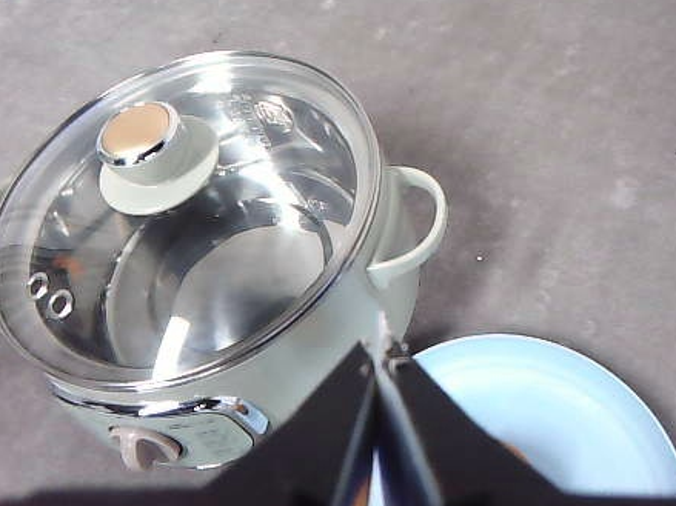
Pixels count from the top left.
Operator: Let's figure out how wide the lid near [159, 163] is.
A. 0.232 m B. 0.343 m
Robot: A.
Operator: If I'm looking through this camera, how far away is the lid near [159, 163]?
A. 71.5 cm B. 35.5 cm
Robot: B.
